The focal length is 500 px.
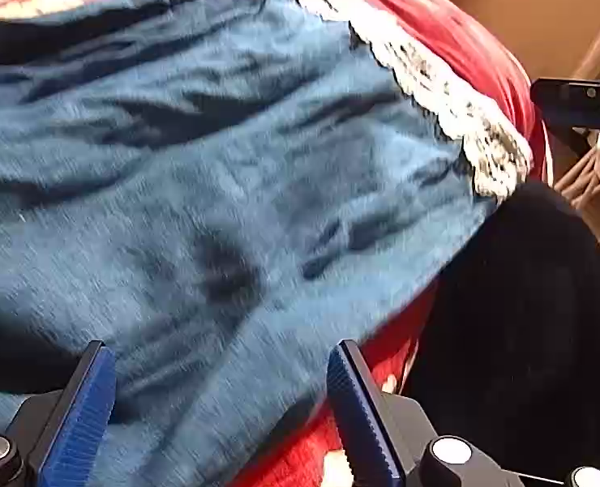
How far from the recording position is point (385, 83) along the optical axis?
253 millimetres

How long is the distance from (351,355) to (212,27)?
0.579ft

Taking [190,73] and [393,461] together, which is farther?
[190,73]

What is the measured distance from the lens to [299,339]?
163mm

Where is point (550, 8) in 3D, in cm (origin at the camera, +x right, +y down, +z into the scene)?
(79.4, -69.4, 126.7)

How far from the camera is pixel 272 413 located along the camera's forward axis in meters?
0.147

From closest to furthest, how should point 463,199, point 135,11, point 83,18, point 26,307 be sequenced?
point 26,307
point 83,18
point 135,11
point 463,199

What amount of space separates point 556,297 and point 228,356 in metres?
0.176

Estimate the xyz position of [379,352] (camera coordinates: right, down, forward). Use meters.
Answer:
(0.034, 0.046, 0.208)

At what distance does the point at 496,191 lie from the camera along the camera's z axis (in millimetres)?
256

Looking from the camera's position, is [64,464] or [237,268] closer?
[64,464]

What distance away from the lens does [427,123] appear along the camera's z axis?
0.841 ft

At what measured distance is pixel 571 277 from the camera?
23.8 centimetres

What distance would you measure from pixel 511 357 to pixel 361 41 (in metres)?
0.183

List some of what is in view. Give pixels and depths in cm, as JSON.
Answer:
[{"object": "denim pants", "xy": [74, 202], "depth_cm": 14.0}]

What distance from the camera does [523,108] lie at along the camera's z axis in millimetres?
398

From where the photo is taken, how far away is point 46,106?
15.3 cm
